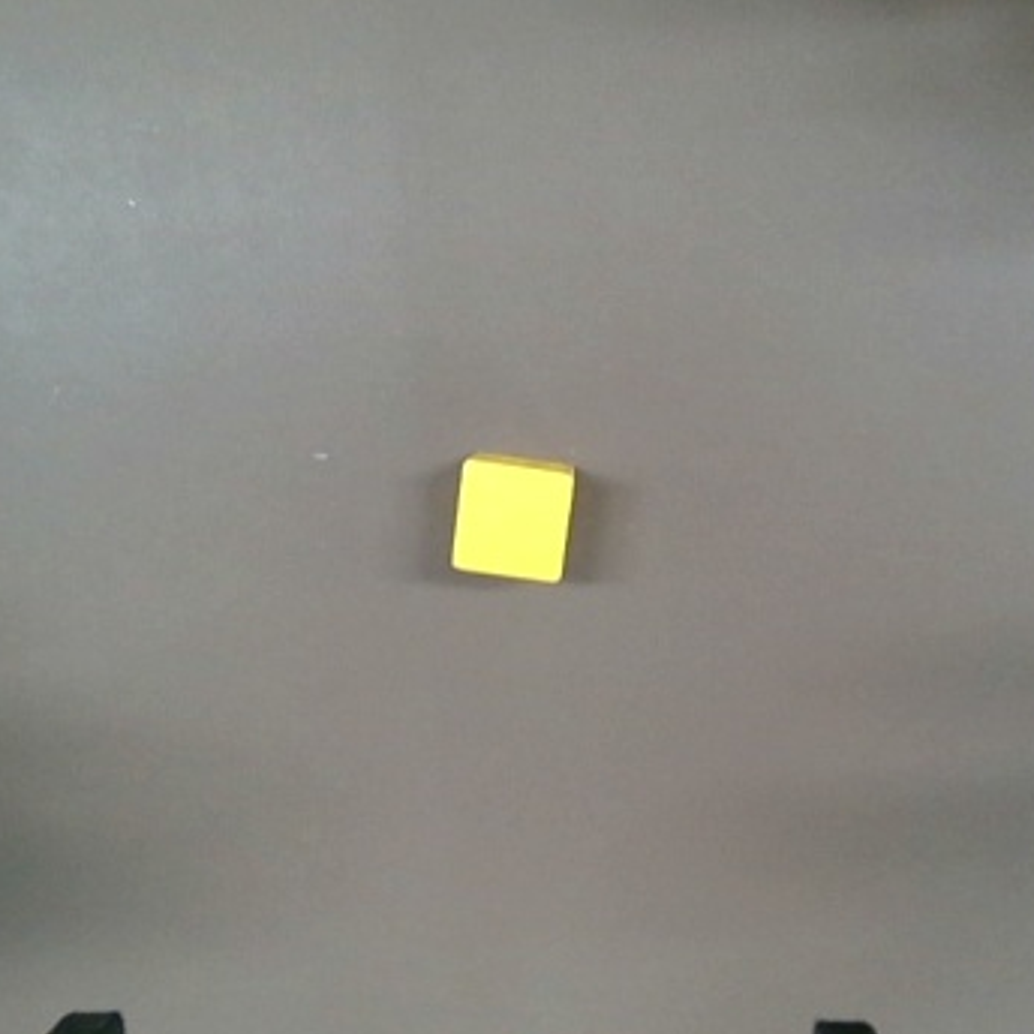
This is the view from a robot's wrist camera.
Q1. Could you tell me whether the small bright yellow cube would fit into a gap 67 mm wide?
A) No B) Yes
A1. B

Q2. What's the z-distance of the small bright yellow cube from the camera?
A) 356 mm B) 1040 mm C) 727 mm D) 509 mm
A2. D

